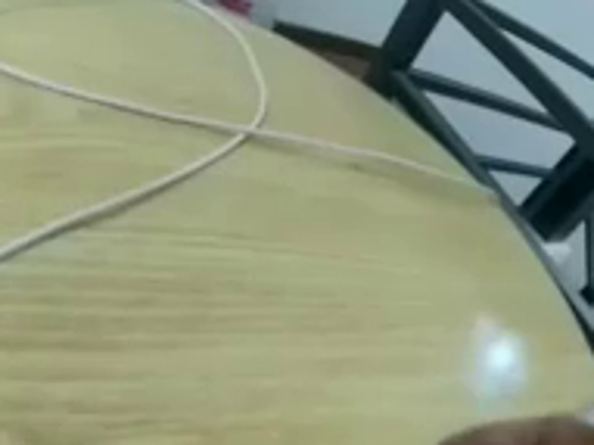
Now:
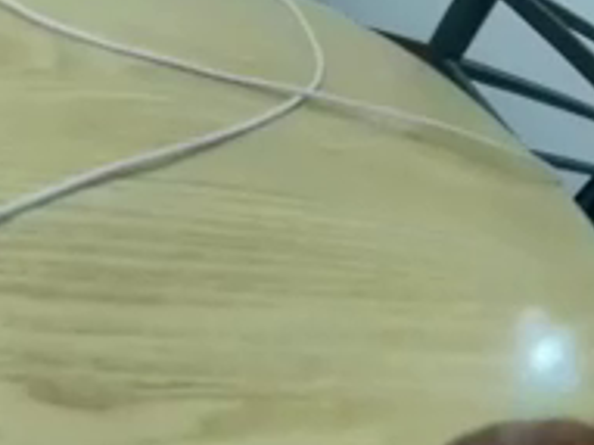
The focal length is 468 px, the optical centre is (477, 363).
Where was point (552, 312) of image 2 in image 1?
[493, 337]
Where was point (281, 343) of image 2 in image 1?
[234, 380]
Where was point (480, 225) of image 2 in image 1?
[419, 253]
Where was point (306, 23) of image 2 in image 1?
[251, 54]
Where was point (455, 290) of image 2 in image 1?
[394, 319]
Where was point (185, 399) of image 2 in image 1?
[150, 436]
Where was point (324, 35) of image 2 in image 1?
[270, 66]
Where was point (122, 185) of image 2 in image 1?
[81, 234]
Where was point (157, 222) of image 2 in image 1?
[115, 270]
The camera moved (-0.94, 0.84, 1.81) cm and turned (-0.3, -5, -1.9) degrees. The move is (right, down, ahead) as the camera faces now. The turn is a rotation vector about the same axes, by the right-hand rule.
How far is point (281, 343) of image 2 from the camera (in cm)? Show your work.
Match in image 1: (234, 380)
Lens distortion: too large to triangulate
Estimated depth ≈ 14.0 cm
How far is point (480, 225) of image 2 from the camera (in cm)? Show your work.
Match in image 1: (419, 253)
Lens distortion: small
Corrected for the turn = (419, 253) rotated by (0.3, 5, 1.9) degrees = (464, 250)
Parallax in y = 250 - 225 = 25 px
Pixels from centre = 250 - 363 = -113 px
Depth = (focal length * move down - pixels from centre * move ahead) / parallax = (468 * 0.84 - (-113) * 1.81) / 25 = (393.12 - (-204.53)) / 25 = 597.65 / 25 = 23.9 cm
